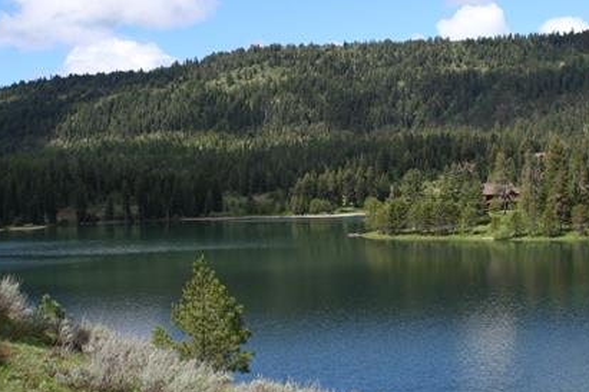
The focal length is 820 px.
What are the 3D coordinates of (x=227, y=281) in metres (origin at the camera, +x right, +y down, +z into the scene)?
(-5.97, 7.61, 73.91)

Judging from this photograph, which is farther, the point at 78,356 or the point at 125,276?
the point at 125,276

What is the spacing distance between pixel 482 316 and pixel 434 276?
67.9 ft

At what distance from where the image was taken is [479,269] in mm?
79192

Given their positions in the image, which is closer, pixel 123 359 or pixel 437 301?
pixel 123 359

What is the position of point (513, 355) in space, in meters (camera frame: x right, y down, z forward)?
(11.76, 8.56, 43.71)

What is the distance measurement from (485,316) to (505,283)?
15.2 m

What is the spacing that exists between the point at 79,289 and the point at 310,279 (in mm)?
19889

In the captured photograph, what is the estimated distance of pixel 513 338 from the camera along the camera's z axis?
157ft

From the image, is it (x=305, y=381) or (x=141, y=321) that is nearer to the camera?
(x=305, y=381)

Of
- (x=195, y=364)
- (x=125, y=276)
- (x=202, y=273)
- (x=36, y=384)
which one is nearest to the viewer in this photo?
(x=36, y=384)

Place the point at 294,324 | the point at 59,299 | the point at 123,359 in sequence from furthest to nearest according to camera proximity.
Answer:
1. the point at 59,299
2. the point at 294,324
3. the point at 123,359

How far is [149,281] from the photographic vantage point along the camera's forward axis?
2895 inches

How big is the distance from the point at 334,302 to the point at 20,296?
142 feet

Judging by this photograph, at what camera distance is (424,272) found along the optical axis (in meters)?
78.4

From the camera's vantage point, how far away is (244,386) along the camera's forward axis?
16108mm

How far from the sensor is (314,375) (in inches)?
1600

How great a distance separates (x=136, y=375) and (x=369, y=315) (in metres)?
43.0

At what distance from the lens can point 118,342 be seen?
18102 mm

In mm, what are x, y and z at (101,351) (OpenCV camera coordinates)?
(-3740, 3013, 16213)

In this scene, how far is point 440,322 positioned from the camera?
53.4 meters

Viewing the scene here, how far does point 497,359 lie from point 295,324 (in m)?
15.2

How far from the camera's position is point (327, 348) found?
153 feet
